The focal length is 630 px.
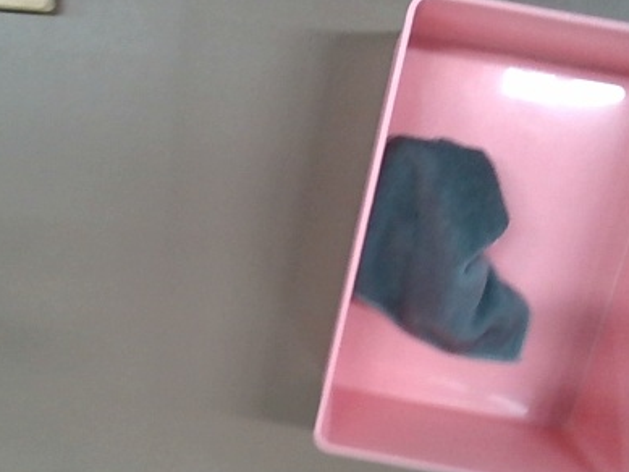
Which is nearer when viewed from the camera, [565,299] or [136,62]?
[136,62]

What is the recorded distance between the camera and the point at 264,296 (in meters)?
0.54

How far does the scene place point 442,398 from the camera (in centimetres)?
55.3

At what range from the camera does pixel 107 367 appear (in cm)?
54.6

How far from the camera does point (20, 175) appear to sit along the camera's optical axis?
20.25 inches

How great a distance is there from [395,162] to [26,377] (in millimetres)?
380

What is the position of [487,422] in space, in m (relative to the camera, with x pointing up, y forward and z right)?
(-0.158, 0.531, 0.145)

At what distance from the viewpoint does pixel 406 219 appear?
1.714ft

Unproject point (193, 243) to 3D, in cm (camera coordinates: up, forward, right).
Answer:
(-0.7, 52.8, -10.4)

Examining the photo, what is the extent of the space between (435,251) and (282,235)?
12.6 centimetres

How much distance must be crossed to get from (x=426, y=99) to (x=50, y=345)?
385mm

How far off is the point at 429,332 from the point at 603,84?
0.23 m

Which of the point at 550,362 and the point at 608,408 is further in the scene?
the point at 550,362

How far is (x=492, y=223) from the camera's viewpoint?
516 mm

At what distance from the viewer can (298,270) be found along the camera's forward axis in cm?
53.5

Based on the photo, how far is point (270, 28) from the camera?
1.640 feet

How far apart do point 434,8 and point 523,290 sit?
0.797 feet

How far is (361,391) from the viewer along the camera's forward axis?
1.813ft

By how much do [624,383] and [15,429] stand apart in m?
0.53

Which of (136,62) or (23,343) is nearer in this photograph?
(136,62)

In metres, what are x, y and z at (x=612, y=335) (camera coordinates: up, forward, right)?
(-0.080, 0.516, 0.236)
